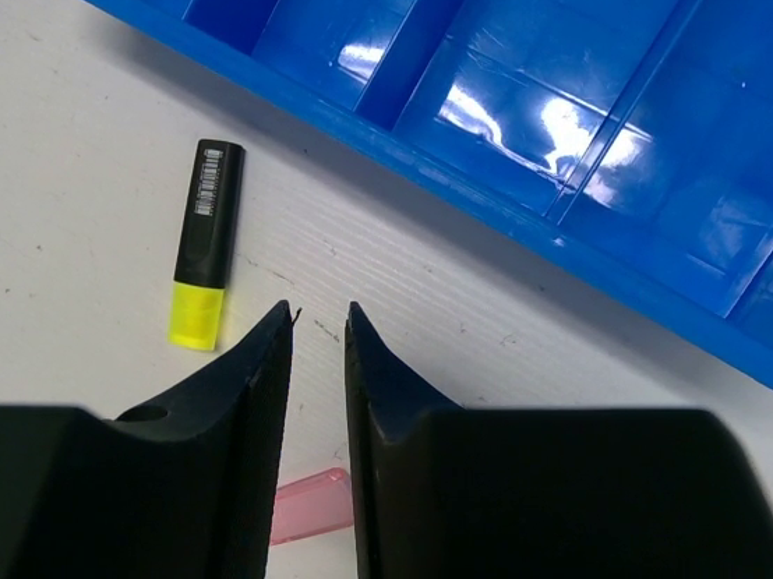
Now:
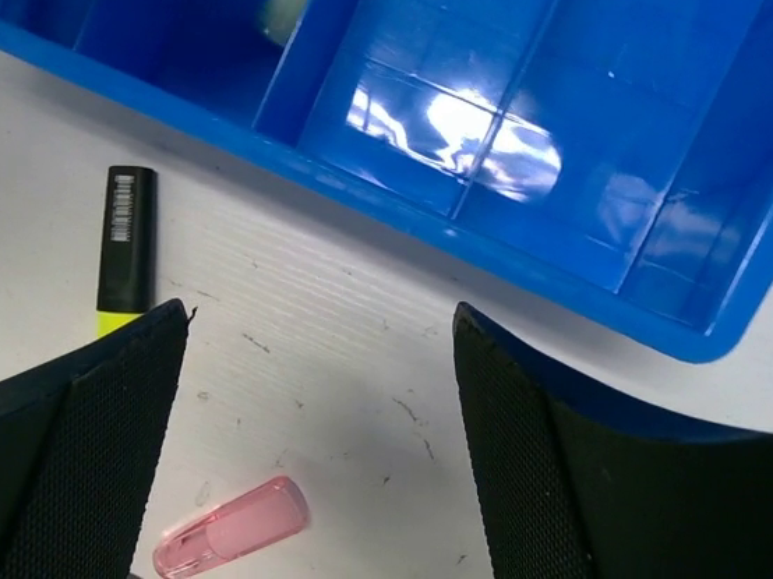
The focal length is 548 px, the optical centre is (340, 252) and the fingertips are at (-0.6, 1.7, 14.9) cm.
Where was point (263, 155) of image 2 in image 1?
[367, 142]
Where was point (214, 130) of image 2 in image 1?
[318, 112]
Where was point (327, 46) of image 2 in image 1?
[432, 34]
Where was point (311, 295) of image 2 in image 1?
[388, 288]
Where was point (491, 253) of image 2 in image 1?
[601, 267]
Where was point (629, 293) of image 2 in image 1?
[741, 322]
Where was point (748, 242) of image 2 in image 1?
out of view
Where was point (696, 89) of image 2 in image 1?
out of view
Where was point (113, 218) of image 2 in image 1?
[199, 191]
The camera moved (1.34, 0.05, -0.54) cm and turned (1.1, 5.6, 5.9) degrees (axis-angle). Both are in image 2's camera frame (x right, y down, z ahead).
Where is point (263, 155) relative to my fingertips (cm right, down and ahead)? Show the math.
In image 1: (367, 142)
Lens distortion: small
With the camera's turn undone = (367, 142) rotated by (-1.1, -5.6, -5.9) degrees = (303, 153)
Disparity in x = 303 - 263 = 40 px
Pixels from centre = 303 - 340 = -37 px
Depth = (focal length * move right - pixels from centre * move ahead) / disparity = (548 * 1.34 - (-37) * (-0.54)) / 40 = (734.32 - 19.98) / 40 = 714.34 / 40 = 17.9 cm
Right of the camera = (x - centre x) * depth / focal length = (263 - 340) * 17.9 / 548 = -2.5 cm
Down from the camera = (y - centre y) * depth / focal length = (155 - 252) * 17.9 / 548 = -3.2 cm
From the fingertips = (right, down, depth) - fingertips = (-2.5, -3.2, 17.9) - (-0.6, 1.7, 14.9) = (-1.9, -4.9, 3.0) cm
If I closed now, would that point be between the fingertips? no
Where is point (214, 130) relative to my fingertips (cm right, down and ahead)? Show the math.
In image 1: (318, 112)
Lens distortion: small
With the camera's turn undone = (318, 112) rotated by (-1.1, -5.6, -5.9) degrees = (250, 128)
Disparity in x = 250 - 214 = 36 px
Pixels from centre = 250 - 340 = -90 px
Depth = (focal length * move right - pixels from centre * move ahead) / disparity = (548 * 1.34 - (-90) * (-0.54)) / 36 = (734.32 - 48.6) / 36 = 685.72 / 36 = 19.0 cm
Right of the camera = (x - centre x) * depth / focal length = (214 - 340) * 19.0 / 548 = -4.4 cm
Down from the camera = (y - centre y) * depth / focal length = (130 - 252) * 19.0 / 548 = -4.2 cm
From the fingertips = (right, down, depth) - fingertips = (-4.4, -4.2, 19.0) - (-0.6, 1.7, 14.9) = (-3.8, -5.9, 4.1) cm
If I closed now, would that point be between the fingertips? no
